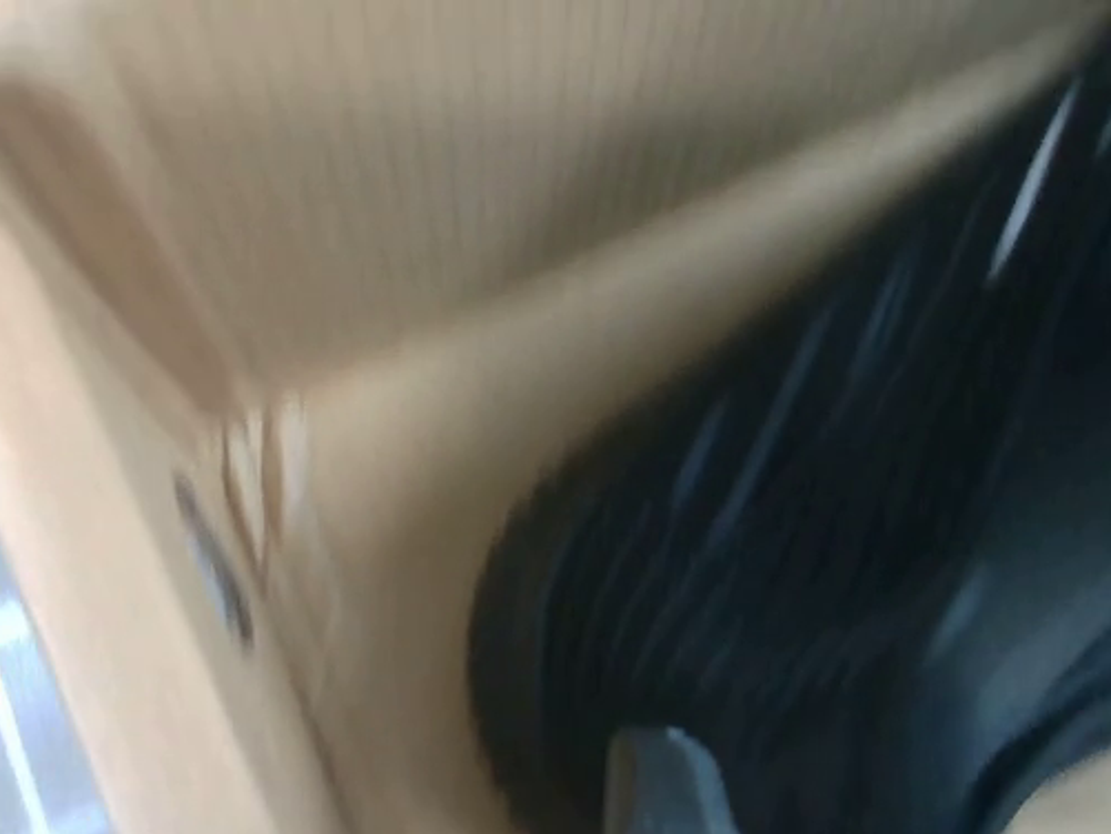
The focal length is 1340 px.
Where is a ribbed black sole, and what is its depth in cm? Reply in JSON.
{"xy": [737, 646], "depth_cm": 18.3}
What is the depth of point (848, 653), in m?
0.165
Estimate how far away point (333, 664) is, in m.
0.246
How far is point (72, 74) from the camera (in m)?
0.140
